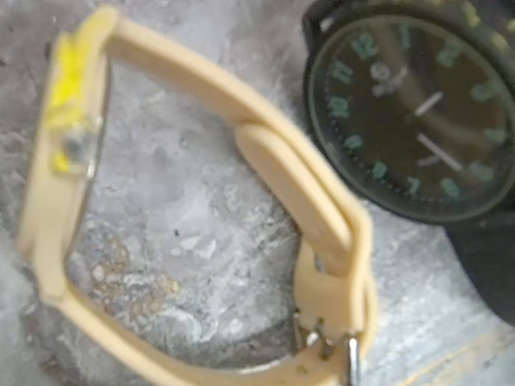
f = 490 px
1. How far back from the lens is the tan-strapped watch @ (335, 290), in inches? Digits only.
3.5
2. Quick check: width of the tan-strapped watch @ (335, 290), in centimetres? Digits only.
4.5
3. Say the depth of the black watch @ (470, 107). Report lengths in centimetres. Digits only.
7.1
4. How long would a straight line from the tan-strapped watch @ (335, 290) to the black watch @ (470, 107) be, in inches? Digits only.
1.4
